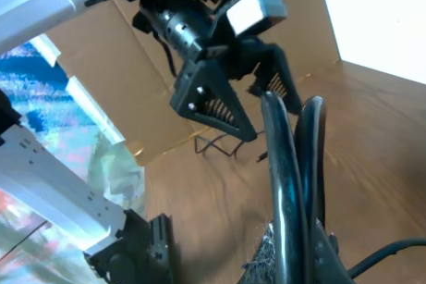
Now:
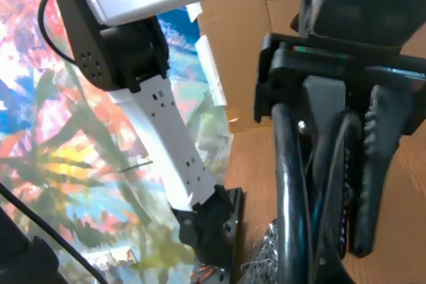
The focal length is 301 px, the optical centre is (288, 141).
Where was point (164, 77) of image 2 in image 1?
[20, 125]
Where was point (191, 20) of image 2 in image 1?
[51, 65]
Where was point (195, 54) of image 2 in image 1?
[69, 98]
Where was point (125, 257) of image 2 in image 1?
out of view
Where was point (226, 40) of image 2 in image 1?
[100, 75]
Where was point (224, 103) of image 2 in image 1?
[121, 139]
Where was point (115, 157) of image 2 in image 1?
[13, 240]
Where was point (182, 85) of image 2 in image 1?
[67, 135]
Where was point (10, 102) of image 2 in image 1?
out of view
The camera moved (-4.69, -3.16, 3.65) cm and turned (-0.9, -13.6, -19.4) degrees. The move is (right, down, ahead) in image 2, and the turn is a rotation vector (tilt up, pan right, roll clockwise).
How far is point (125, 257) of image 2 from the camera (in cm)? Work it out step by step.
Match in image 1: out of view, so can't triangulate
Estimated depth ≈ 140.8 cm
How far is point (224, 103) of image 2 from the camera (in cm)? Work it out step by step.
Match in image 1: (121, 139)
Lens distortion: small
With the camera's turn undone = (121, 139) rotated by (0.9, 13.6, 19.4) degrees = (213, 96)
Parallax in x = 213 − 224 = -11 px
Pixels from centre = 213 − 288 = -75 px
Depth = (focal length × move right − pixels from centre × move ahead) ÷ parallax = (301 × (-4.69) − (-75) × 3.65) ÷ (-11) = (-1411.69 − (-273.75)) ÷ (-11) = -1137.94 ÷ (-11) = 103.4 cm
